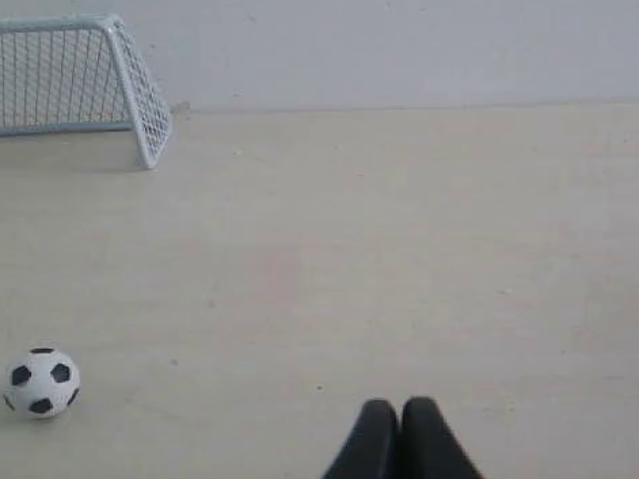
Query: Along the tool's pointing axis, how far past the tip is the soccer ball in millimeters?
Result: around 191 mm
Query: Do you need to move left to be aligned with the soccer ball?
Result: yes
